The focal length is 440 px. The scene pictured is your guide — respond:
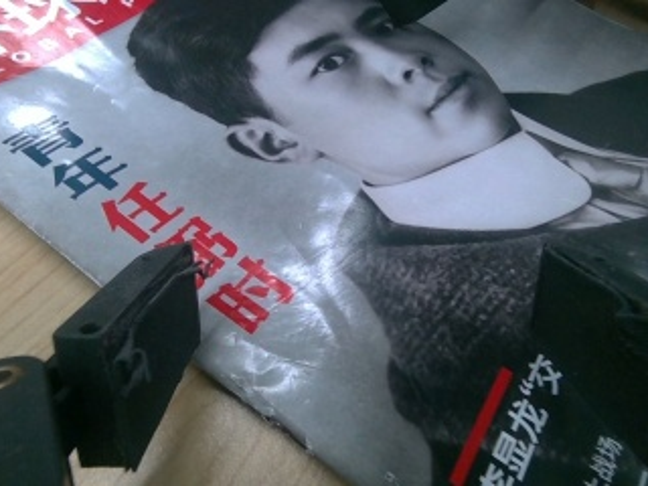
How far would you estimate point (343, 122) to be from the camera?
0.477 feet

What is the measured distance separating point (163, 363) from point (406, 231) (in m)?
0.075

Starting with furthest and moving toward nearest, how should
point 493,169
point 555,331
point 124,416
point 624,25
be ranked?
point 624,25 > point 493,169 > point 555,331 > point 124,416

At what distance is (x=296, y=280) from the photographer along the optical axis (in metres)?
0.113

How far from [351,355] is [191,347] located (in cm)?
3.7

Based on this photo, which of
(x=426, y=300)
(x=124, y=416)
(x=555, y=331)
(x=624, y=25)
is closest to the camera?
(x=124, y=416)

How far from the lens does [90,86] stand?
14.4cm

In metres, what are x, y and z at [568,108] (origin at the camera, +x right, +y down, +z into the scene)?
(0.088, -0.048, 0.158)

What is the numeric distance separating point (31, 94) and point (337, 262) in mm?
114

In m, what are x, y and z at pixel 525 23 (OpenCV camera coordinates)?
(0.085, -0.092, 0.185)

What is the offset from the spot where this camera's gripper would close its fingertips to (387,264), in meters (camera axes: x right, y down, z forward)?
(0.009, -0.002, 0.005)

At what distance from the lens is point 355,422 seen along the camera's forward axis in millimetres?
97

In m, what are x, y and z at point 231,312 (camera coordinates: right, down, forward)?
(-0.023, 0.017, 0.107)

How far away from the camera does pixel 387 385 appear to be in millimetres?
102

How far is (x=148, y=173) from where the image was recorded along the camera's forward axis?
127 mm

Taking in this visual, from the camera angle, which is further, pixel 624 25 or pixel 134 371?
pixel 624 25

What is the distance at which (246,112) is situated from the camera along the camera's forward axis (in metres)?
0.144

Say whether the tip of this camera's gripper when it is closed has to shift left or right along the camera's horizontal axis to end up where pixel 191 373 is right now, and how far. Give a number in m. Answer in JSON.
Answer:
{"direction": "left", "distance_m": 0.039}

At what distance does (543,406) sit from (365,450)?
0.135 ft

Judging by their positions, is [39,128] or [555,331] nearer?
[555,331]

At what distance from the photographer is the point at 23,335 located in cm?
10.4

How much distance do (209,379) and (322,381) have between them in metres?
0.026

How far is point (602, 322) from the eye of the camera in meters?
0.072

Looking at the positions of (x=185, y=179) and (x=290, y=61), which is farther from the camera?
(x=290, y=61)

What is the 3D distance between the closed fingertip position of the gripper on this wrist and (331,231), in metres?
0.015

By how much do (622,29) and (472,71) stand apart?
0.266 ft

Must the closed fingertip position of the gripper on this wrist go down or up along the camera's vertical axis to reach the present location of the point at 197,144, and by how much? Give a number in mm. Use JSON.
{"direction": "up", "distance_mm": 38}
